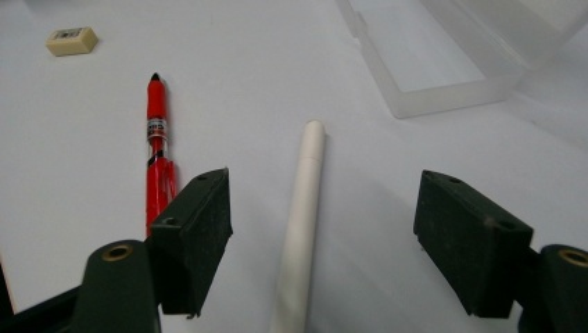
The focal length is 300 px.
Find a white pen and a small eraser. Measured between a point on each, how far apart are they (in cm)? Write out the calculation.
White pen: at (303, 214), depth ≈ 13.7 cm
Small eraser: at (71, 40), depth ≈ 25.3 cm
Difference across the image ≈ 23.1 cm
Depth difference = 25.3 - 13.7 = 11.6 cm
Straight-line distance = √(difference across the image² + depth difference²) = √(23.1² + 11.6²) = 25.8 cm
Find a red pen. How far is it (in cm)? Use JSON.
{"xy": [157, 157], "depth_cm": 16.6}
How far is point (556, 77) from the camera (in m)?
0.186
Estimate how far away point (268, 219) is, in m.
0.146
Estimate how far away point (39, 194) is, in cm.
17.1
